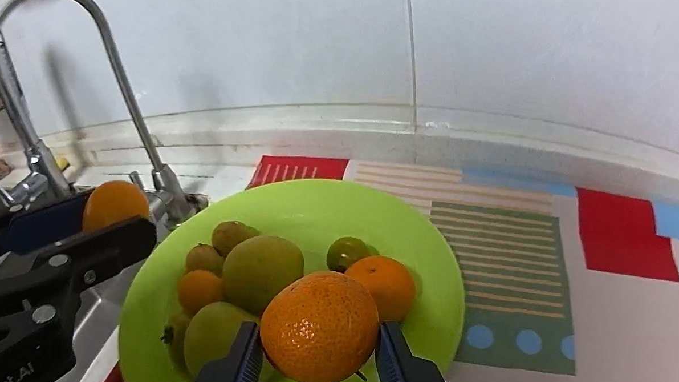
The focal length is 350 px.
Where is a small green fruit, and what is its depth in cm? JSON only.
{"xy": [347, 250], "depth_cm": 21.3}
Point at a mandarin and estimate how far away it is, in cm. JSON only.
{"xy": [385, 285], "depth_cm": 17.7}
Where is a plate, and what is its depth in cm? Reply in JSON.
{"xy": [432, 236], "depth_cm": 22.2}
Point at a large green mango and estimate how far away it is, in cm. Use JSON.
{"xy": [263, 271], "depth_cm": 18.8}
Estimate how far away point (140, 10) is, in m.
0.286
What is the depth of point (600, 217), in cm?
22.0
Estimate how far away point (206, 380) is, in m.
0.081
